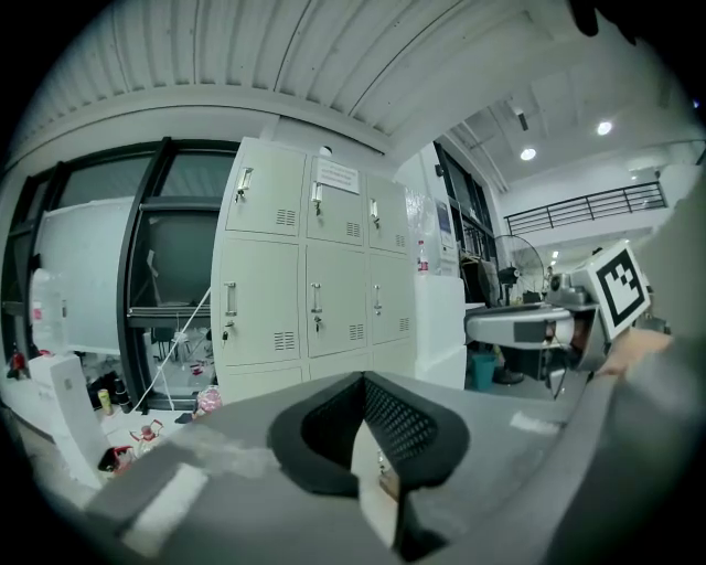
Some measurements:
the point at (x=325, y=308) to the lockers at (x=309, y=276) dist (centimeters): 14
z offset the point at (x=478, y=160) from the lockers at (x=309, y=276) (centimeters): 282
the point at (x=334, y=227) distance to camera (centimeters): 68
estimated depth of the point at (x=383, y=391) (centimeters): 8
